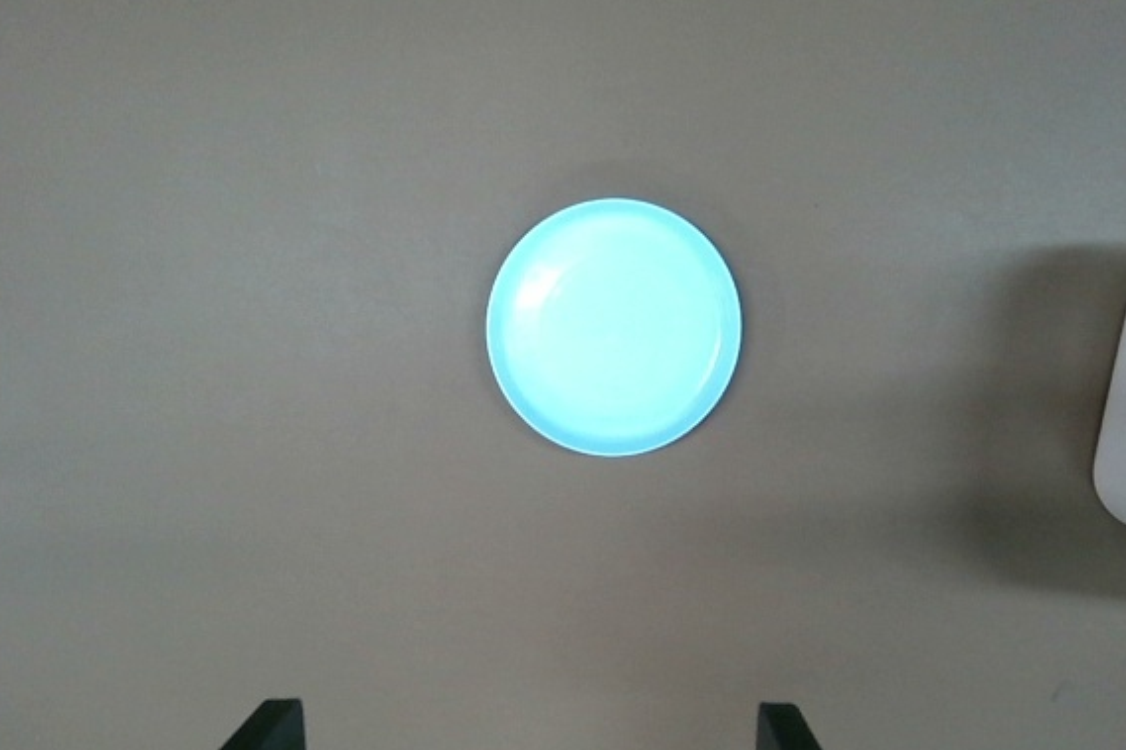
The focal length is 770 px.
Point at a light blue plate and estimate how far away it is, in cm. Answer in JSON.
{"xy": [614, 307], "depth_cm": 56.8}
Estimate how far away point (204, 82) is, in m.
0.569
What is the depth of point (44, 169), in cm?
59.0
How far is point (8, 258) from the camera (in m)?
0.604
